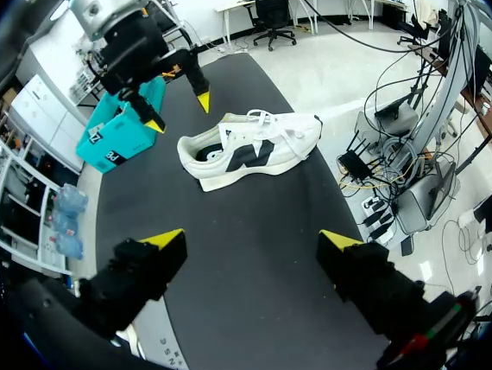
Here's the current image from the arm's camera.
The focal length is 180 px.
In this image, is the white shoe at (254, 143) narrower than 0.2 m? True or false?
true
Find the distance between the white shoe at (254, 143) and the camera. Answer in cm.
That's 32.0 cm.
